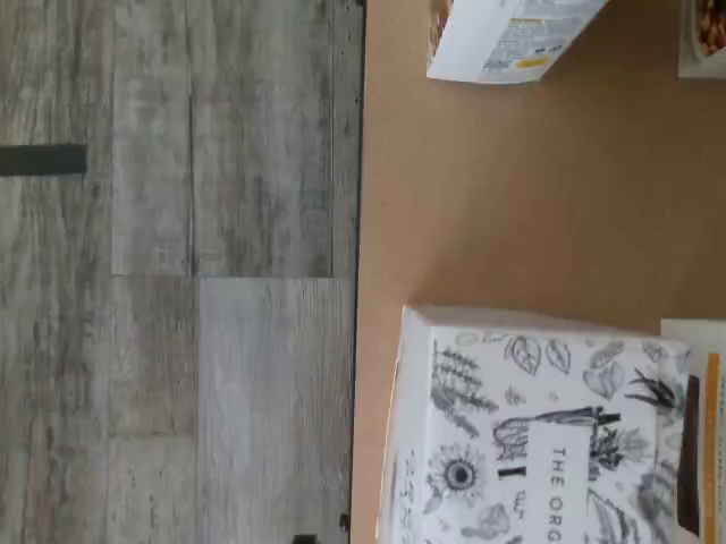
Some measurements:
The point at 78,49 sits 42.1 centimetres from the camera.
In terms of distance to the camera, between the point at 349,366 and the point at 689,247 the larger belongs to the point at 349,366.
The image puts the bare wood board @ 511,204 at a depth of 34.8 centimetres.
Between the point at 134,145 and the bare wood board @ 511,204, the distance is 23.2 centimetres.
